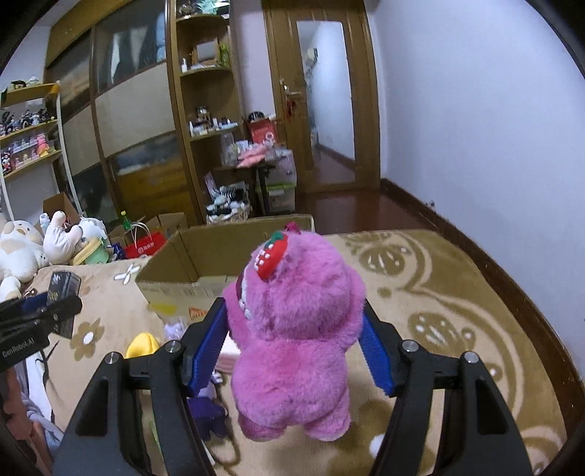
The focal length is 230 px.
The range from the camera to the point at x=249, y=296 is 9 centimeters.
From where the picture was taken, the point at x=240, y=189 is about 150 centimeters away.
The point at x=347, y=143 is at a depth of 198 centimeters.
